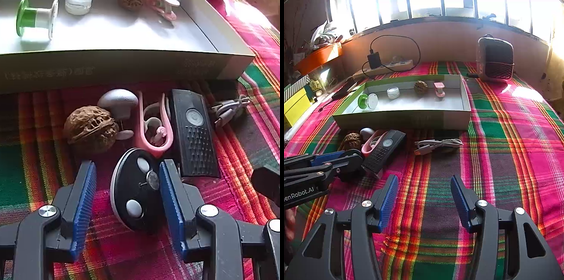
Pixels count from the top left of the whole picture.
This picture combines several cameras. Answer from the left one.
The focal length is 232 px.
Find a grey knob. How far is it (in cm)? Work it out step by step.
Position in the image: (117, 100)
Opposite edges: (106, 92), (131, 111)
Size in pixels = sqrt((131 - 106)**2 + (111 - 92)**2) = 31 px
Actual size ~ 2.0 cm
Distance from the camera = focal length * actual size / size in pixels = 232 * 2.0 / 31 = 15.0 cm
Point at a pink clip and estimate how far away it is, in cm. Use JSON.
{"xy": [153, 126], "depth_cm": 14.4}
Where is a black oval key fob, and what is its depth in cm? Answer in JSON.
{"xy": [134, 198], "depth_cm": 10.6}
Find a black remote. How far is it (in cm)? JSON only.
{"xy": [193, 134], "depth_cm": 13.6}
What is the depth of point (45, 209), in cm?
7.7
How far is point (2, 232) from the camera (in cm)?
6.7
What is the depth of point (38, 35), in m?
0.18
